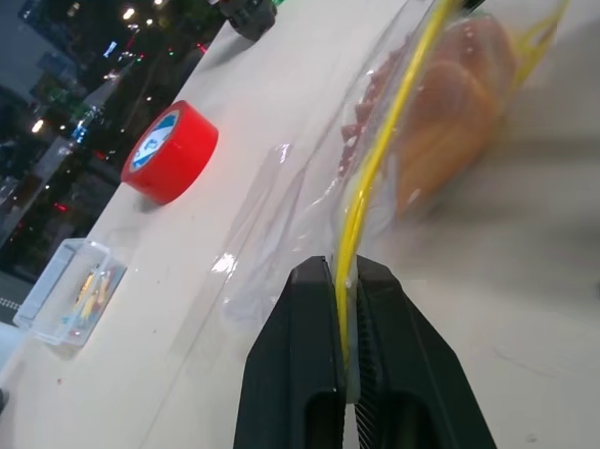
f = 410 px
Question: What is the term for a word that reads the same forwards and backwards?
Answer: Such a word is called a palindrome.

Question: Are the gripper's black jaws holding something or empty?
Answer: Holding something

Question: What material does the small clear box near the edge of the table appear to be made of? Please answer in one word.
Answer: Plastic

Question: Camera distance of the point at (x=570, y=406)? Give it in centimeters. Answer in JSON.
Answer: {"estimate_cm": 11.2}

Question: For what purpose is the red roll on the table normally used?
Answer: Sticking or sealing things

